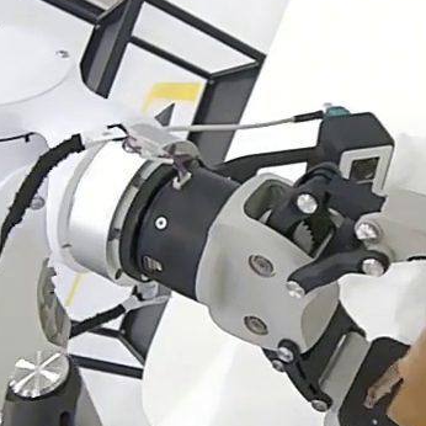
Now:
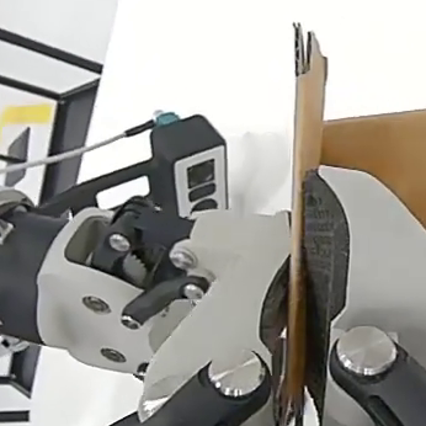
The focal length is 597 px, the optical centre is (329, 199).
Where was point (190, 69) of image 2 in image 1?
[359, 66]
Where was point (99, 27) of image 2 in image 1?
[264, 18]
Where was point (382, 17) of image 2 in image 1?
out of view
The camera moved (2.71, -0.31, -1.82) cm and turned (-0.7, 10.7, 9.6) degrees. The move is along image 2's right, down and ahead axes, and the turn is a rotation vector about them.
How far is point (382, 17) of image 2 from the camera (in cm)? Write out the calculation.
Same point in image 1: out of view, so can't triangulate
Estimated depth ~ 30.7 cm
